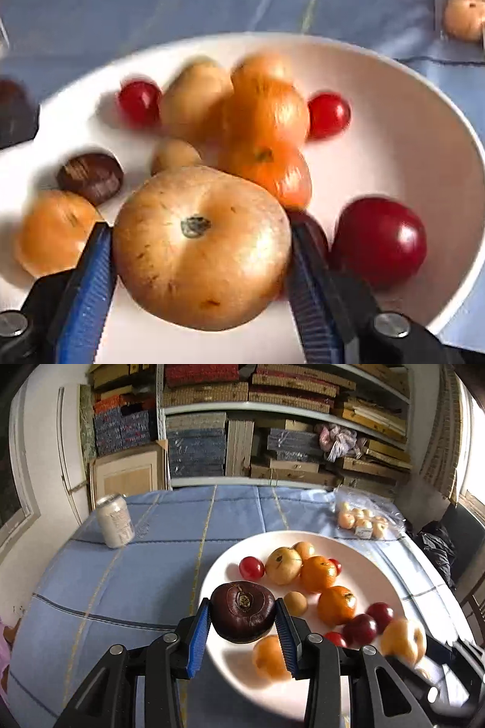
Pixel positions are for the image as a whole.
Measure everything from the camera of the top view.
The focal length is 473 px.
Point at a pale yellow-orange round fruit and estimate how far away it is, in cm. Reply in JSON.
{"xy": [201, 246], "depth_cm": 10.7}
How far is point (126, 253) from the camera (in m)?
0.111
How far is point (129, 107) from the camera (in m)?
0.293
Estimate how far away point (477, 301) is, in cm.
17.2
